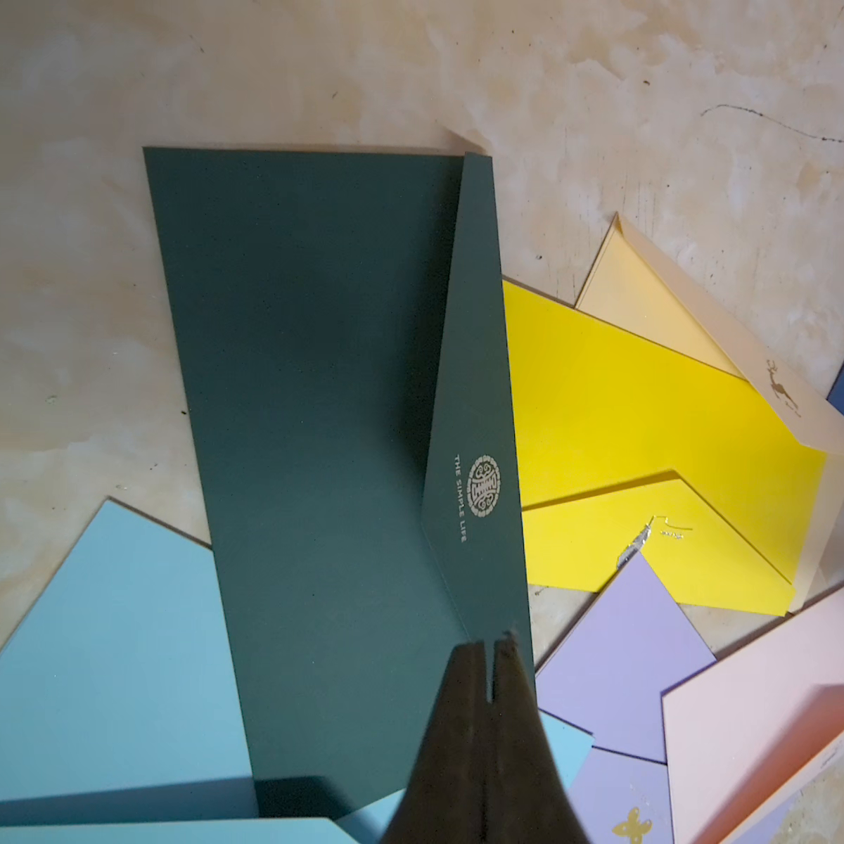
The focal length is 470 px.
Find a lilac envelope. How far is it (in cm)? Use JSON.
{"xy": [634, 648], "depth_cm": 22.7}
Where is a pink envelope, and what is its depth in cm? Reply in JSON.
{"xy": [793, 698], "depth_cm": 28.5}
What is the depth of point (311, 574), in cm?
16.4
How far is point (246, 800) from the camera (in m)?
0.163
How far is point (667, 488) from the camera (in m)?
0.223
